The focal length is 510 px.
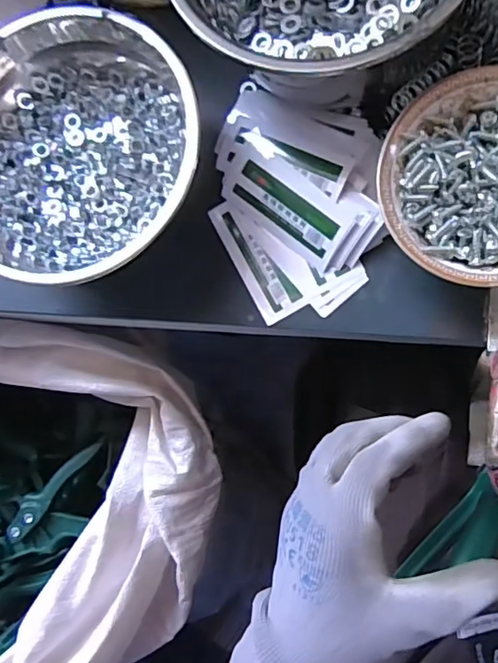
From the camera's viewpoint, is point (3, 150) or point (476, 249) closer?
point (476, 249)

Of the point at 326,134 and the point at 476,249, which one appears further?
the point at 326,134

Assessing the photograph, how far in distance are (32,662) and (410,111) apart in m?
0.499

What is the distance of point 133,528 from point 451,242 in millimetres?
351

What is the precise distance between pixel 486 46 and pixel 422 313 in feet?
0.555

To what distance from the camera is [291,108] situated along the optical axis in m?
0.362

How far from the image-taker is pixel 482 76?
286mm

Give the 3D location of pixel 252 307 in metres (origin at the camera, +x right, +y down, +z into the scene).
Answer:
(0.008, -0.012, 0.348)

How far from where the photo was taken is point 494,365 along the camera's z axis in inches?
10.42

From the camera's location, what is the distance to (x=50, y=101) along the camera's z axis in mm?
395

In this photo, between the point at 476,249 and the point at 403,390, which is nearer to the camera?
the point at 476,249

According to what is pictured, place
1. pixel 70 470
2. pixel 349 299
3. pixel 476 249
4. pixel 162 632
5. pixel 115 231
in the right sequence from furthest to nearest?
1. pixel 70 470
2. pixel 162 632
3. pixel 115 231
4. pixel 349 299
5. pixel 476 249

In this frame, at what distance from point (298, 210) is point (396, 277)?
77 millimetres

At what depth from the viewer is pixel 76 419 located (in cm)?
51.7

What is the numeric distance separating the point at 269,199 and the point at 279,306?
0.228 ft

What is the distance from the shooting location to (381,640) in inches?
7.85

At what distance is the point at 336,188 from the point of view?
327 mm

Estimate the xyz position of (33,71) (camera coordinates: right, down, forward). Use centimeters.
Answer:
(-12.8, -16.1, 38.9)

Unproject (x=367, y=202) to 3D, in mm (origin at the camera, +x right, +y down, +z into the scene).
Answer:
(79, -78, 322)

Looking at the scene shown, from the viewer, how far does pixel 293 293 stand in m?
0.339

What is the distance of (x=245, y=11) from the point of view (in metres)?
0.321

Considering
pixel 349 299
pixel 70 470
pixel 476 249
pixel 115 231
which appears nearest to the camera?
pixel 476 249

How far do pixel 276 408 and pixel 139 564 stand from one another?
0.345m
